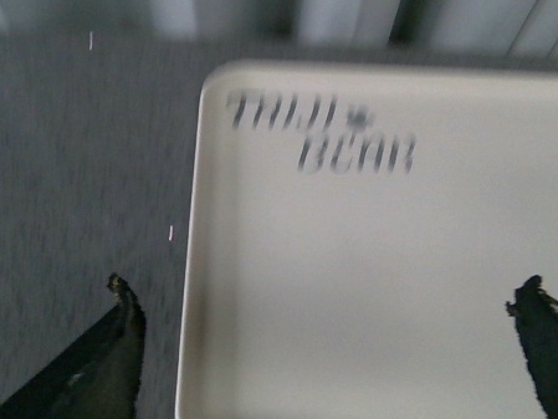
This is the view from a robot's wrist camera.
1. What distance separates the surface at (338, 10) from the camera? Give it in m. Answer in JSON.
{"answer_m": 0.372}
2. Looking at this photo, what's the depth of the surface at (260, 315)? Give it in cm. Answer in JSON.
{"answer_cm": 26.1}
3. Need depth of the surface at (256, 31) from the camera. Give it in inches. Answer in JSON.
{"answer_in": 16.2}
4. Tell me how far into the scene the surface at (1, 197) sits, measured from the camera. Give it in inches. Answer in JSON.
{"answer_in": 11.6}
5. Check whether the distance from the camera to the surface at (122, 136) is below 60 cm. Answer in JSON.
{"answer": true}
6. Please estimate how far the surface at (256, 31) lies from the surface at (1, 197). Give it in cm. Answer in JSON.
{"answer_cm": 23.5}
